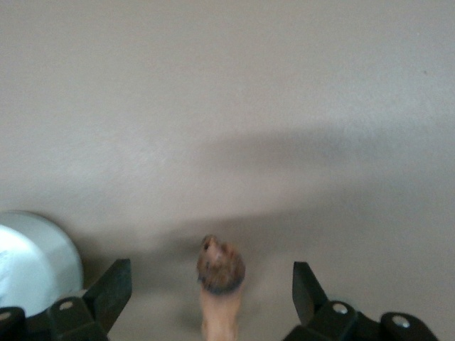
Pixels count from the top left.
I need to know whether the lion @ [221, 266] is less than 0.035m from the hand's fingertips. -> yes
